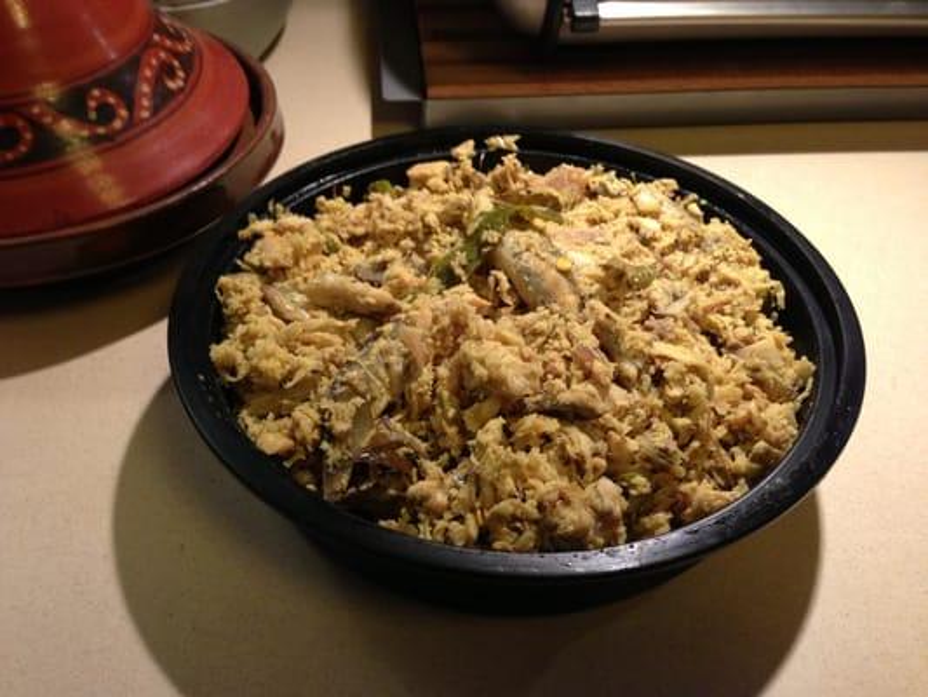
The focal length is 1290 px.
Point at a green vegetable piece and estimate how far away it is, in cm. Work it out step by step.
Pixel: (479, 239)
Opposite edges: (434, 276), (540, 206)
Apparent size = √((540 - 434)² + (276 - 206)²) = 127 px
Actual size ≈ 4.7 cm
Distance from the camera = focal length × actual size / apparent size = 1290 × 4.7 / 127 = 47.7 cm
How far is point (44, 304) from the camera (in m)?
0.527
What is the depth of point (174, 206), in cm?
49.7
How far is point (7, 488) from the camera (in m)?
0.461
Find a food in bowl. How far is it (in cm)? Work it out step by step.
Pixel: (514, 352)
Opposite edges: (227, 326), (812, 378)
Apparent size = √((812 - 227)² + (378 - 326)²) = 587 px
Actual size ≈ 20.0 cm
Distance from the camera = focal length × actual size / apparent size = 1290 × 20.0 / 587 = 44.0 cm
